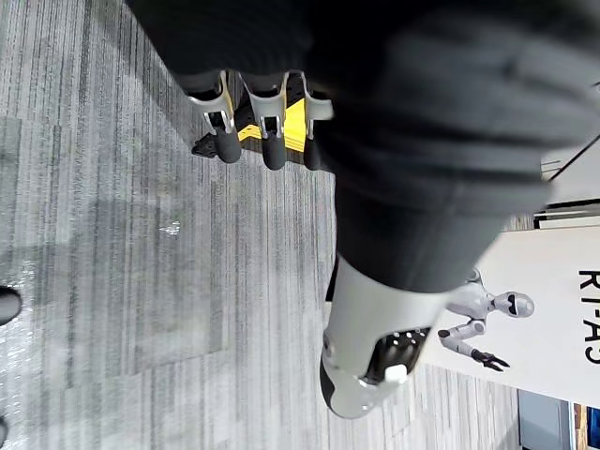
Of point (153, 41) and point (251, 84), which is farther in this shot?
point (251, 84)

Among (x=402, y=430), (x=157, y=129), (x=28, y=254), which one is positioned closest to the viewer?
(x=28, y=254)

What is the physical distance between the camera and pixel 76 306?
0.50 meters

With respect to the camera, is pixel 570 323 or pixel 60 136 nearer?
pixel 60 136

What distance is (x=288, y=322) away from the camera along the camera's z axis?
78.2 cm

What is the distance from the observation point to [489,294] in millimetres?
860

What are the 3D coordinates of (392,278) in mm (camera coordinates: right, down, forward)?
(20, 11, 66)

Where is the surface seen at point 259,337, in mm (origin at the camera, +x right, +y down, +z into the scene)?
(-126, 269, 716)

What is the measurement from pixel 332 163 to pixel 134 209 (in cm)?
61.4

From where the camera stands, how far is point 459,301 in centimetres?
93.1

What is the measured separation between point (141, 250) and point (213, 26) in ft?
1.97

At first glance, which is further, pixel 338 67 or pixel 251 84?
pixel 251 84

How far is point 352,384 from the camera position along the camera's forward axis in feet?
0.38

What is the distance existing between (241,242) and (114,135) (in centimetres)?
34.1

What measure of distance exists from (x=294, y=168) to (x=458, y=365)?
833 mm

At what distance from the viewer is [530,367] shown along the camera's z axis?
76.7cm

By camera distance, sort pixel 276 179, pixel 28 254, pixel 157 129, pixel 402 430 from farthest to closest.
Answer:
pixel 402 430 > pixel 276 179 > pixel 157 129 > pixel 28 254

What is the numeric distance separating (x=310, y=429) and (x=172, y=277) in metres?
0.59

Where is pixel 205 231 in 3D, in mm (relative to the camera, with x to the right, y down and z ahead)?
(-238, -3, 650)

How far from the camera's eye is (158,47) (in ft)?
0.24

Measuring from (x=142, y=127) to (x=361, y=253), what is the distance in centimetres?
67.6

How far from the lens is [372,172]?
5.6cm

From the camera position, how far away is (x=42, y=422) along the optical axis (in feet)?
1.50
